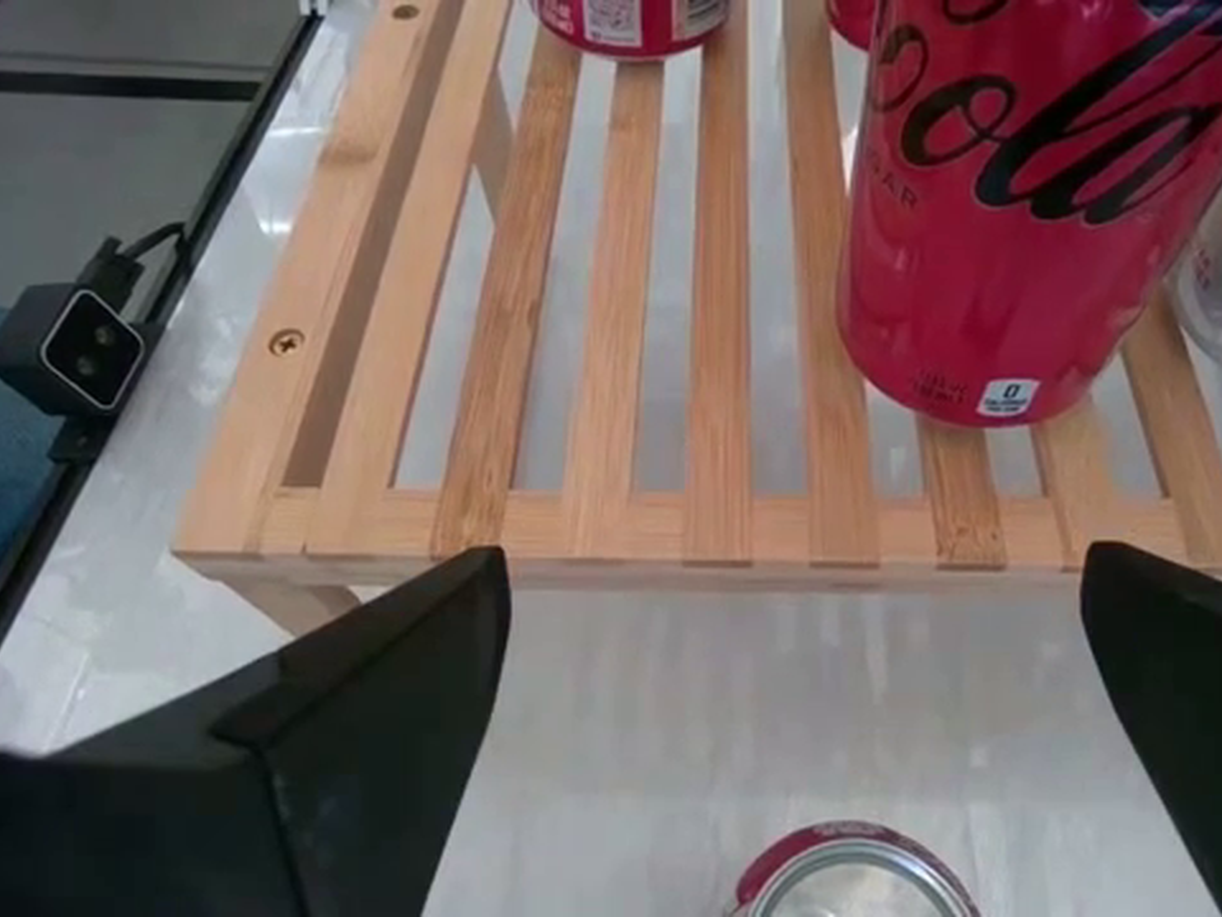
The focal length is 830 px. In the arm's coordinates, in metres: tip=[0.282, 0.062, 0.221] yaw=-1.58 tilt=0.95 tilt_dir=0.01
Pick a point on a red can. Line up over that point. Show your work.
Red can: at (854, 877)
Going straight down, the gripper lands at: (769, 856)
Offset right in the picture ≈ 0.016 m
Offset up in the picture ≈ -0.021 m
Picture right, in the arm's axes = (cos(yaw), sin(yaw)) = (cos(-1.58), sin(-1.58)) = (-0.009, -1.000)
Picture up, in the arm's axes = (-sin(yaw), cos(yaw)) = (1.000, -0.009)
Move = offset right × picture right + offset up × picture up = 0.016 × (-0.009, -1.000) + (-0.021) × (1.000, -0.009) = (-0.021, -0.016) m
Target = tip + move = (0.282, 0.062) + (-0.021, -0.016) = (0.261, 0.046) m
Distance to move = √((-0.021)² + (-0.016)²) = 0.026 m
Lined up before moving (within 0.02 m)? 0.026 ≥ 0.02, so no
